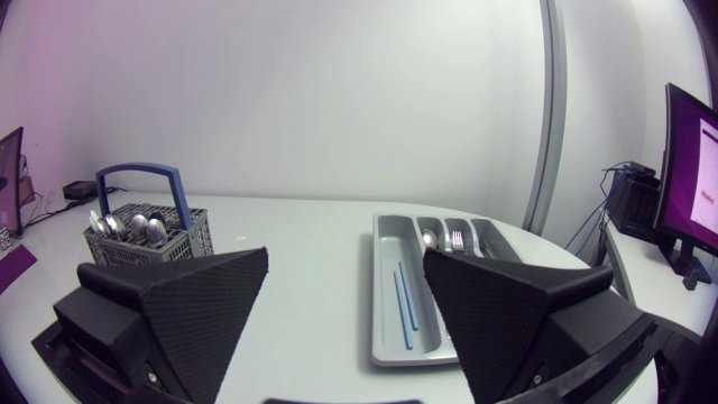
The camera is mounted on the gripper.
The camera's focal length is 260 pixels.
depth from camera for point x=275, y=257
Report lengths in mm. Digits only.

477

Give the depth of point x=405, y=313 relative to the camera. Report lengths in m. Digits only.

0.339

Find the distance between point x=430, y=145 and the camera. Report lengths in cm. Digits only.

76.6

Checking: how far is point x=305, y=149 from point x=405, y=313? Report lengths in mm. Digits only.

564

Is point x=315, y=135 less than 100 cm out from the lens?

Yes

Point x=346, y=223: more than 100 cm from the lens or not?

No

